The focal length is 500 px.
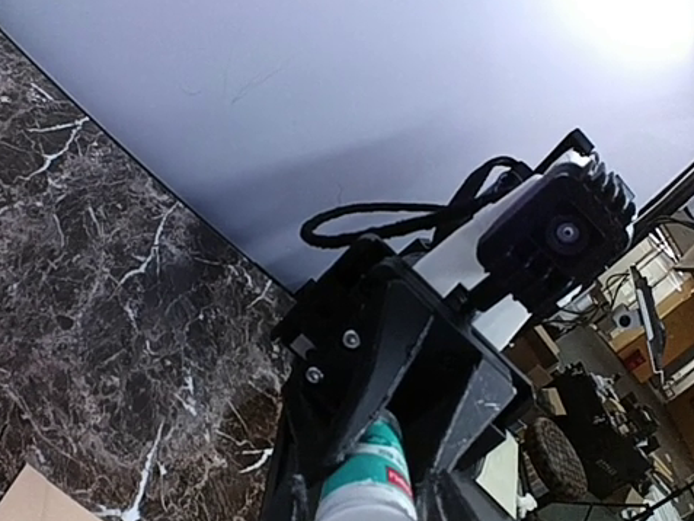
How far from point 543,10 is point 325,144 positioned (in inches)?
13.87

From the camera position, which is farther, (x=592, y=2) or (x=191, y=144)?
(x=191, y=144)

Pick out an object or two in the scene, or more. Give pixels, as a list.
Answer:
- glue stick [371,480]

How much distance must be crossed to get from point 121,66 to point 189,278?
0.34 m

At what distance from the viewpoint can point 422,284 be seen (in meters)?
0.20

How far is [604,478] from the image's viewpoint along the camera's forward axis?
10.640 feet

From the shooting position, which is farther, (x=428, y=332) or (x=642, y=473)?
(x=642, y=473)

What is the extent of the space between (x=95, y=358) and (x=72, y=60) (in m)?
0.49

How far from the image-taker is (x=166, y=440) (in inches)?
15.81

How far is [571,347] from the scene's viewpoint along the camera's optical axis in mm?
3900

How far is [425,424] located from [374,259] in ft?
0.21

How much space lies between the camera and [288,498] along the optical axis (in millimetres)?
85

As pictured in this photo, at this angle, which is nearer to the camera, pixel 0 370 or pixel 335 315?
pixel 335 315

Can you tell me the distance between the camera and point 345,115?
656mm

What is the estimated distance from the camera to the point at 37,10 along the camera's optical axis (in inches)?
23.39

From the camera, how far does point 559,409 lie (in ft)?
10.89

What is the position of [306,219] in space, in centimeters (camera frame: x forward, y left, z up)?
(73.3, 6.0, 6.1)

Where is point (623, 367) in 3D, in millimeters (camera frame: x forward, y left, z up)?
(4334, -2704, -1088)
